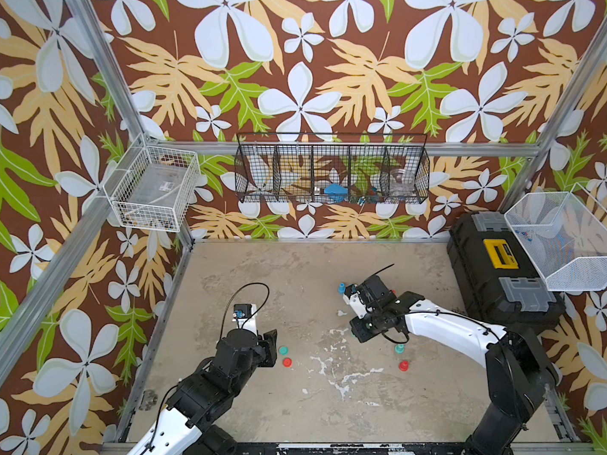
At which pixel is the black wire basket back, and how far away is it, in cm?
(337, 168), 100.5 cm
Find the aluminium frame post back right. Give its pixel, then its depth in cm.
(558, 127), 88.4 cm
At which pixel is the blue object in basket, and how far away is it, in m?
(336, 191), 0.965 m
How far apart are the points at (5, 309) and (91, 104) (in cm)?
51.2
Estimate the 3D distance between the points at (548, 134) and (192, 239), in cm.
125.6
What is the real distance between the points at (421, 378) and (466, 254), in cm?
43.2
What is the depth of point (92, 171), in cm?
75.2
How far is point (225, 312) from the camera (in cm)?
54.0
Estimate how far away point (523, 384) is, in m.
0.47
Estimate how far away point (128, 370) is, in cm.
89.2
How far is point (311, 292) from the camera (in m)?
1.08
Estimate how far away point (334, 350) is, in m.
0.95
